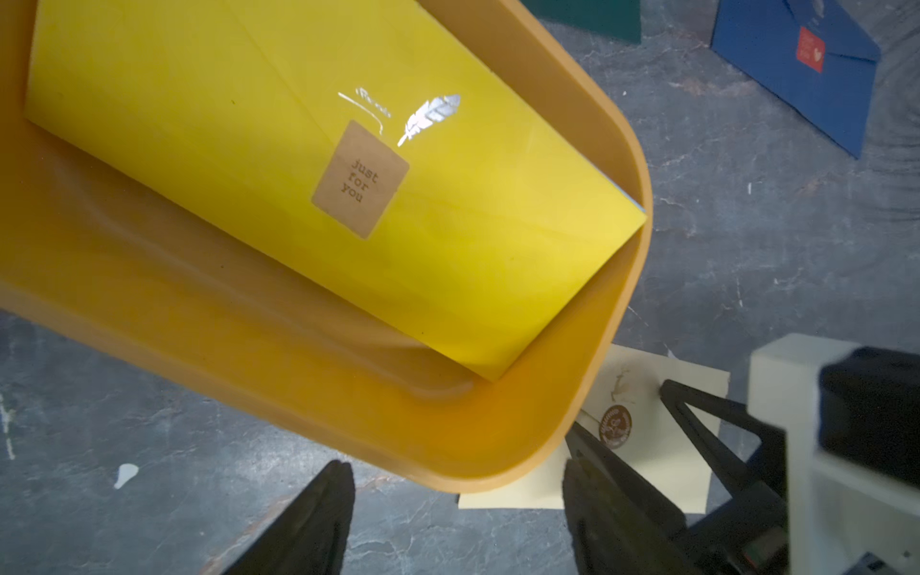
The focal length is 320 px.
**Question:** Nudge the green envelope at (602, 20) a little leftward in the picture: are the yellow envelope at (317, 122) and the green envelope at (602, 20) then further apart or closer together?
**Answer:** closer together

**Question:** After swapping the positions of the yellow envelope at (317, 122) and the green envelope at (602, 20) in an editor, which side of the yellow envelope at (317, 122) is the green envelope at (602, 20) on, right or left?
**Answer:** left

